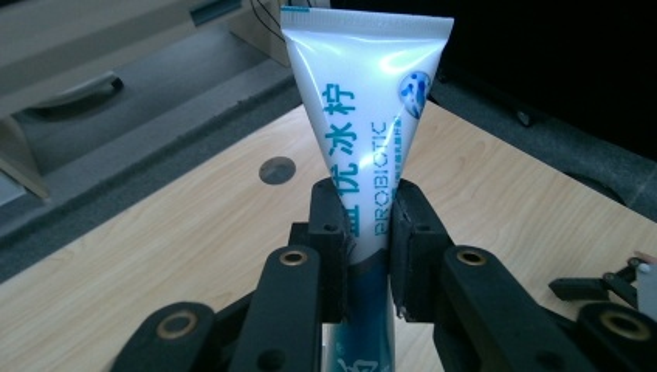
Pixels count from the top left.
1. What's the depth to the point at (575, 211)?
0.37 meters
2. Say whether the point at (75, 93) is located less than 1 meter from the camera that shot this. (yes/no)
no
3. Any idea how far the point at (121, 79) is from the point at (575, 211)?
1.99 meters
